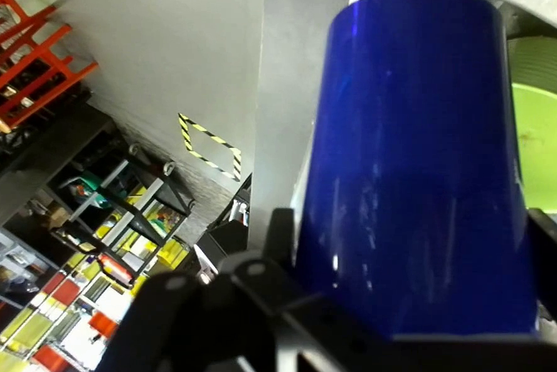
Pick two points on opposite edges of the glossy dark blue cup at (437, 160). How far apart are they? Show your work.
Actual size ≈ 6.4 cm
Edges: (309, 164), (517, 158)
Apparent size = √((517 - 309)² + (164 - 158)²) = 208 px
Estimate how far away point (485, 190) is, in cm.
12.8
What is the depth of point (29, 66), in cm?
282.0
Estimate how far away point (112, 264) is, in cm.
318.0
